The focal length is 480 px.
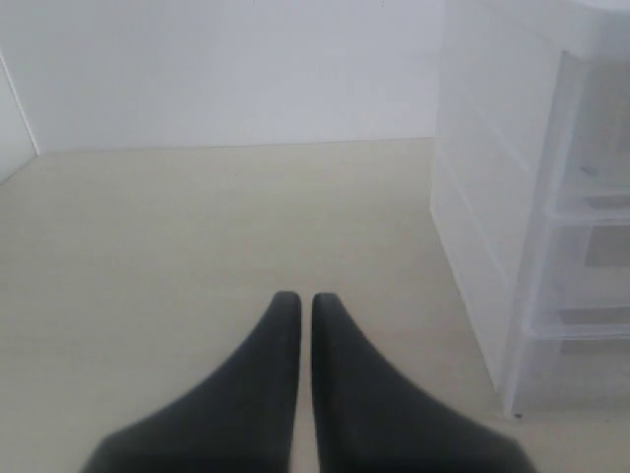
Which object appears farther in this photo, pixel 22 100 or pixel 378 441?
pixel 22 100

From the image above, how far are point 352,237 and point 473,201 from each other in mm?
161

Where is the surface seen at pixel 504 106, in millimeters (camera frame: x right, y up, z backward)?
(106, 60, -270)

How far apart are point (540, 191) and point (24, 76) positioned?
0.69 m

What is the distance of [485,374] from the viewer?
0.33 m

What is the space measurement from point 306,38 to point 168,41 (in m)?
0.18

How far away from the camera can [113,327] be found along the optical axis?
39.1 centimetres

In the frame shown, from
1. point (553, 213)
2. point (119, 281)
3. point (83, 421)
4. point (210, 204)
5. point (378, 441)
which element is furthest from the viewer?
point (210, 204)

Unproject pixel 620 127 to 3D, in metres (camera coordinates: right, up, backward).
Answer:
(0.129, 0.036, -0.206)

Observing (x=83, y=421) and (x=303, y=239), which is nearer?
(x=83, y=421)

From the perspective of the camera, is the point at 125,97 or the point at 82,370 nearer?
the point at 82,370

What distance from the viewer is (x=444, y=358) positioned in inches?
13.50

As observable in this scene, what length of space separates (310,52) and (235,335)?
1.340 ft

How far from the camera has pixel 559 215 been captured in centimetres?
22.8

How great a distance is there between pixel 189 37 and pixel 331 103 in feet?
0.67

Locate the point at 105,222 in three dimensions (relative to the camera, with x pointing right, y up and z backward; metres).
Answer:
(-0.230, -0.008, -0.540)

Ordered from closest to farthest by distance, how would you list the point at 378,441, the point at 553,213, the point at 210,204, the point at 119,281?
the point at 378,441 → the point at 553,213 → the point at 119,281 → the point at 210,204

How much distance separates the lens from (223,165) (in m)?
0.65

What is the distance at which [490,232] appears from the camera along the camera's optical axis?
30.7cm

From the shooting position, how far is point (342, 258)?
45.1 centimetres

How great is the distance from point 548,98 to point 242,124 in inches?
20.73

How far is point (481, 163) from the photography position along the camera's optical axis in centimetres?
31.6

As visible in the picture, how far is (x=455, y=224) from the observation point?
0.40 m
